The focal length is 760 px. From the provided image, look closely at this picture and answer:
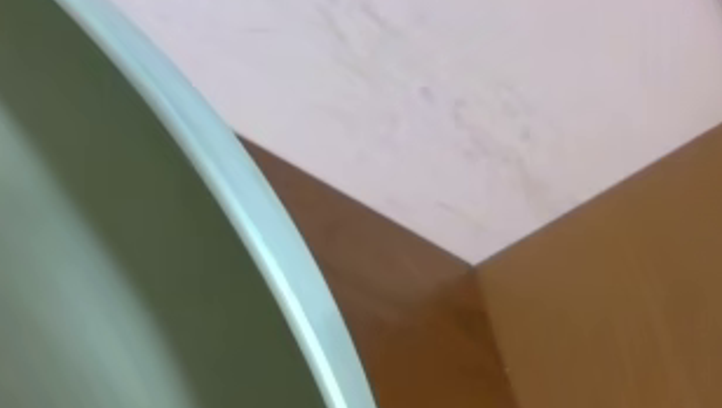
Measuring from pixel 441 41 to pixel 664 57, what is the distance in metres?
0.213

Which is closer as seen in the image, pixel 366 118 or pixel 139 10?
pixel 139 10

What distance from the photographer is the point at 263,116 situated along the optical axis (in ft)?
2.096

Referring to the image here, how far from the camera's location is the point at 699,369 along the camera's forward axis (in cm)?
64.7

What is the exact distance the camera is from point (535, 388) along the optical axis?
75.9 cm

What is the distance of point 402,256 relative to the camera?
30.01 inches

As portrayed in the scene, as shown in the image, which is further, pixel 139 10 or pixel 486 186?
pixel 486 186

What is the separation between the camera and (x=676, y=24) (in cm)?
65.7

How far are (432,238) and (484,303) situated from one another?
3.84 inches

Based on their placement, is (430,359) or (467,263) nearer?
(430,359)

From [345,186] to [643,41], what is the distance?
11.56 inches

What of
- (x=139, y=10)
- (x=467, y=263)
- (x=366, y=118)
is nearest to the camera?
(x=139, y=10)

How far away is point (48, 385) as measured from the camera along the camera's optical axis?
4.52 inches

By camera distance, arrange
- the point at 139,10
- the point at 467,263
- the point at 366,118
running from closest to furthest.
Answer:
1. the point at 139,10
2. the point at 366,118
3. the point at 467,263

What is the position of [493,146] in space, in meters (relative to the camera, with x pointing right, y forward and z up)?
(0.126, 0.732, 0.053)

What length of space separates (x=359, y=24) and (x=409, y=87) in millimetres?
85

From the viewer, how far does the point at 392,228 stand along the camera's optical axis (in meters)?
0.782

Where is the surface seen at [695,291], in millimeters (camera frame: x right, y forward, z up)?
(302, 676, -80)

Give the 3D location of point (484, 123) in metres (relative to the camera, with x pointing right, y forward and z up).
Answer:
(0.113, 0.707, 0.073)

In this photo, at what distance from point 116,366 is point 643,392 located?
65.2 cm

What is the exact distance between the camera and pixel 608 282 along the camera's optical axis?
29.28 inches

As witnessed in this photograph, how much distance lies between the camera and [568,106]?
0.711 m

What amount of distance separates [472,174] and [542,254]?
12.9 cm
